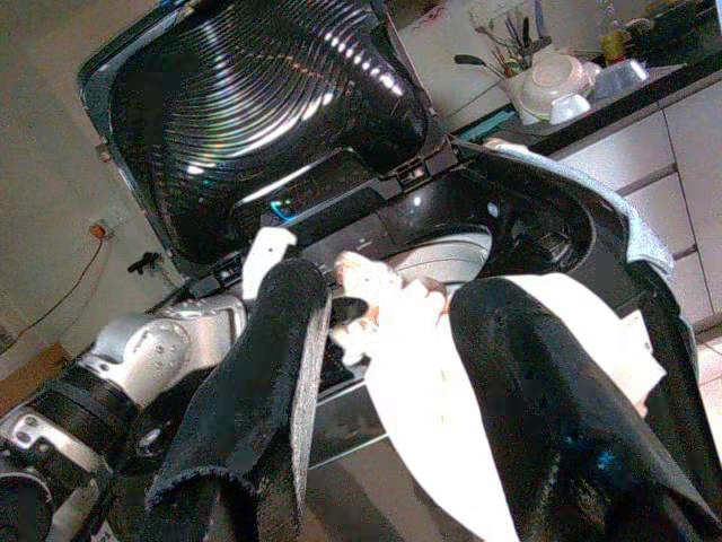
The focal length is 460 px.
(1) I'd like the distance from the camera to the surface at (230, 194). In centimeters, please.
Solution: 74 centimeters
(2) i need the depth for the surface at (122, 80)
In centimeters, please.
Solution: 69 centimeters
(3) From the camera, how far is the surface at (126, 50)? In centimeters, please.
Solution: 68 centimeters
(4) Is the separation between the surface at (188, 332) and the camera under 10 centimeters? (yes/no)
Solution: no
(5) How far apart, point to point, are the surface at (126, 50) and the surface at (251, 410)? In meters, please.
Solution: 0.77 meters
